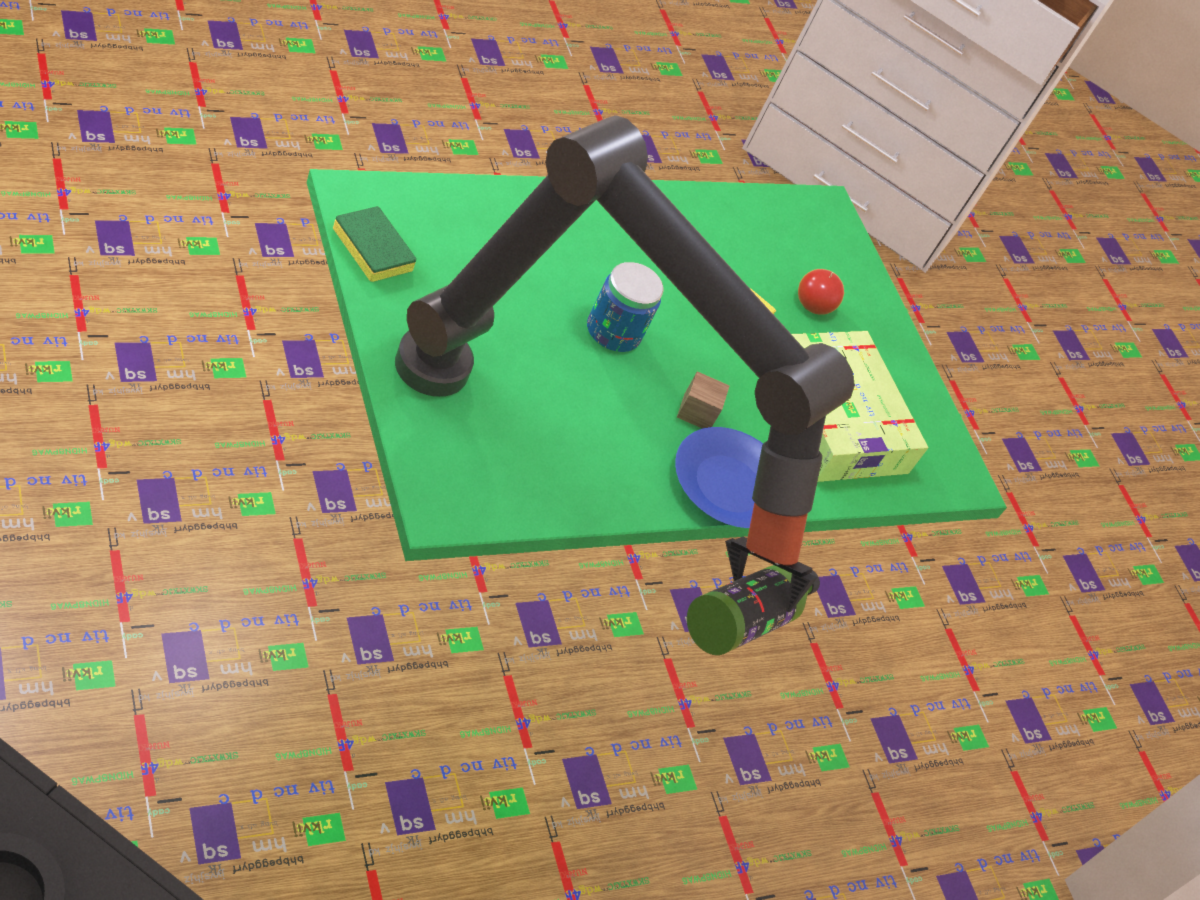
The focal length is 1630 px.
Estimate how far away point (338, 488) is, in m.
3.01
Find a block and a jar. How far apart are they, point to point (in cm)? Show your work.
Block: at (703, 401), depth ≈ 215.3 cm
Jar: at (625, 307), depth ≈ 215.9 cm
Difference in the image plane ≈ 16.2 cm
Depth difference = 215.9 - 215.3 = 0.6 cm
Distance = sqrt(difference in the image plane^2 + depth difference^2) = sqrt(16.2^2 + 0.6^2) = 16.2 cm
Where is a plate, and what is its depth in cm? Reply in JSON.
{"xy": [720, 472], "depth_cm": 214.6}
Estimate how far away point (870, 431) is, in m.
2.20
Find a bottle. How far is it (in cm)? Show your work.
Position in the image: (743, 610)
Edge pixels: (741, 578), (767, 632)
Span in pixels = sqrt((767 - 741)^2 + (632 - 578)^2) = 60 px
Actual span ≈ 6.6 cm
Distance = focal length * actual span / span in pixels = 1630 * 6.6 / 60 = 179.3 cm
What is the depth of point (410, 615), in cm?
289.0
